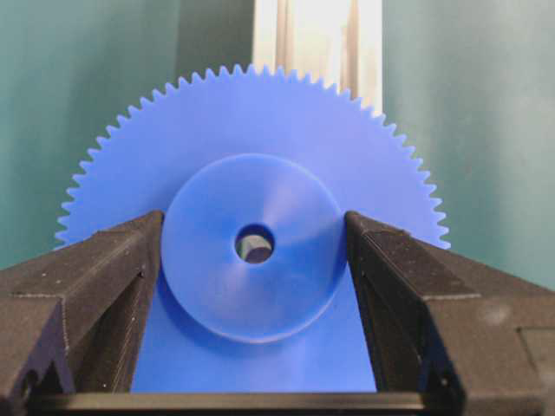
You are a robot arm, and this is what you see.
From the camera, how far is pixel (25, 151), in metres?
0.260 m or so.
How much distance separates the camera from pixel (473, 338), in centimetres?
It's about 9.0 cm away.
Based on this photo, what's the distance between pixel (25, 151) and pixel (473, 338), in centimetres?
Around 23.1 cm, point to point.
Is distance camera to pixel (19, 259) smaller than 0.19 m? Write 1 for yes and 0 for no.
0
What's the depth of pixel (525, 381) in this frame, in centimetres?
I'd estimate 8.6 cm.
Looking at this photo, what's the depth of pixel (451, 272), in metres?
It's about 0.109 m away.
